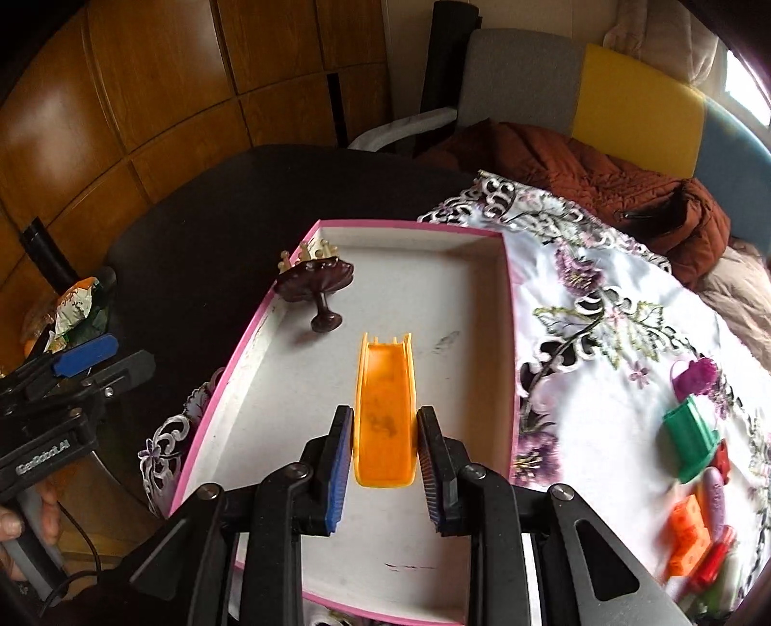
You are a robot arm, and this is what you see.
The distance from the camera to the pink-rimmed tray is 185 mm.
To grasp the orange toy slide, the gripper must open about 25 mm.
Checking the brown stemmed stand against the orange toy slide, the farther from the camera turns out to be the brown stemmed stand.
